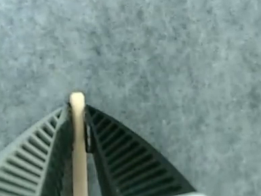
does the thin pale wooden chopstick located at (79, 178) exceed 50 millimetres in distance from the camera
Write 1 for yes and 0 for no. 1
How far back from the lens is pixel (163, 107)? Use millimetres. around 131 millimetres
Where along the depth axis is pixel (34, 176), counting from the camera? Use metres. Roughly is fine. around 0.09 metres
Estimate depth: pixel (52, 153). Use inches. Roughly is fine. around 4 inches
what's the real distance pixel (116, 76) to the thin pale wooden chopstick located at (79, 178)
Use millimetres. around 41 millimetres
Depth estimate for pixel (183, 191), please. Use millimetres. around 83 millimetres
